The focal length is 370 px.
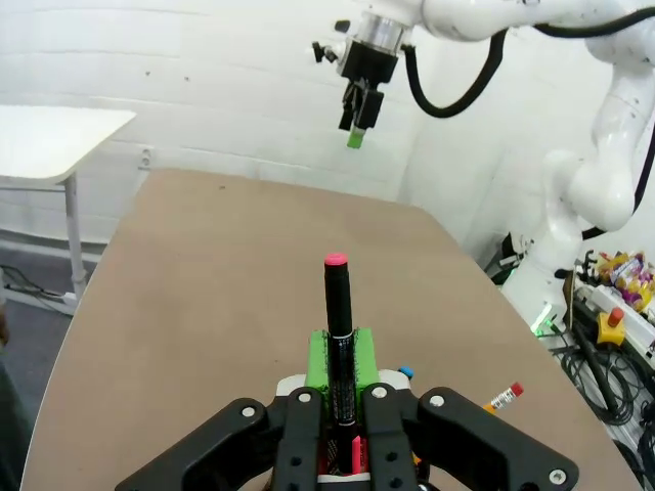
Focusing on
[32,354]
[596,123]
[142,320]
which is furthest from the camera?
[32,354]

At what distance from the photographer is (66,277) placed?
1524mm

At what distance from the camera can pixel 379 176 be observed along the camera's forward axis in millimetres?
1767

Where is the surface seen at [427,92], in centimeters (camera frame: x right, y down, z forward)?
(45.3, -71.3, 153.3)

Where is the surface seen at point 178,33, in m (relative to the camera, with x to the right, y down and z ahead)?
(-0.611, -0.894, 1.260)

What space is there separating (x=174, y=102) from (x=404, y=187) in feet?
3.818

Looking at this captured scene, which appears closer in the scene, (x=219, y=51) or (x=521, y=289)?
(x=521, y=289)

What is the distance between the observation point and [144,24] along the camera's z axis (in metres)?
1.200

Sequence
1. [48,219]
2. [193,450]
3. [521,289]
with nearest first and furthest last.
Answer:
[193,450], [521,289], [48,219]

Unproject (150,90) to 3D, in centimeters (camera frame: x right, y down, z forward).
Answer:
(-75.3, -68.3, 136.2)

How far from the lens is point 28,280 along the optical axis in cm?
141.2

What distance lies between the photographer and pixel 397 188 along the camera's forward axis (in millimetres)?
1818

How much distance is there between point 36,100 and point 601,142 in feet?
6.662

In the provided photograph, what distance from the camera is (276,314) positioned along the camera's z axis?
15.42 inches

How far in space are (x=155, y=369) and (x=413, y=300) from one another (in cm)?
33.2

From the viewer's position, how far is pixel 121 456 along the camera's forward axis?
0.208 meters

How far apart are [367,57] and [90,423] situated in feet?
1.871

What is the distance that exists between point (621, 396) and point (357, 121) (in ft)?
2.667

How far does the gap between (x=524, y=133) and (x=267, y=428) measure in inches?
83.31

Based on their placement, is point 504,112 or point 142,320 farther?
point 504,112

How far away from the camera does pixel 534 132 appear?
1.776 m

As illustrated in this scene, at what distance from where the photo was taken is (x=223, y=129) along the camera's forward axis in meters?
1.524

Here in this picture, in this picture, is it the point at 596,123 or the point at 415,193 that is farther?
the point at 415,193
